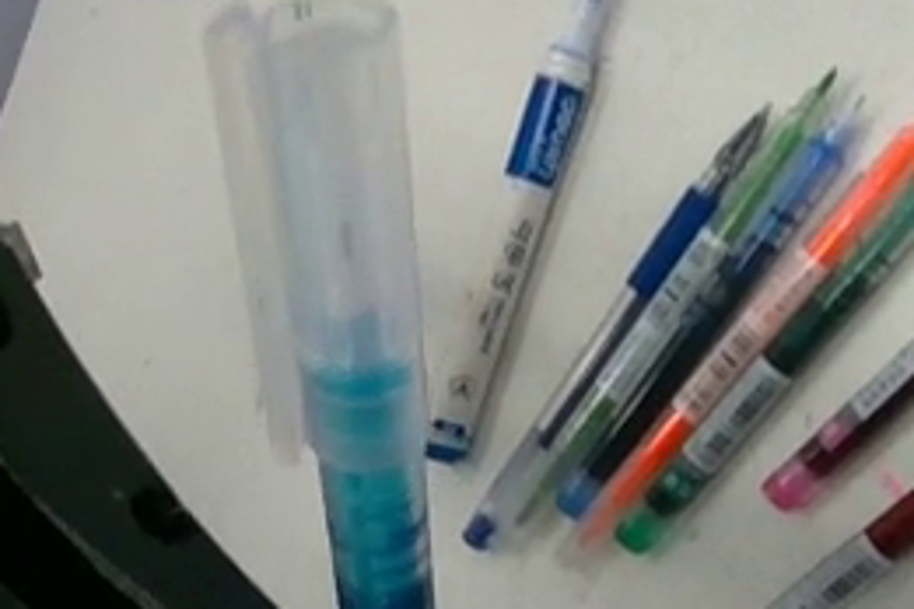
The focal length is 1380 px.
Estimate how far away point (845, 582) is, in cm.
29.2
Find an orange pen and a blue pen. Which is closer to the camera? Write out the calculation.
Orange pen: at (831, 246), depth: about 30.6 cm
Blue pen: at (520, 484), depth: about 36.5 cm
Depths: 30.6 < 36.5
Answer: orange pen
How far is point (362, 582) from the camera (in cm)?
13.1
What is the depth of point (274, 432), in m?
0.45
